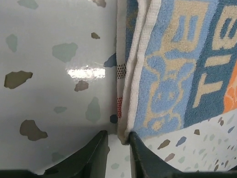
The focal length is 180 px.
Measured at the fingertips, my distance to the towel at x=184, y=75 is 0.075 m.
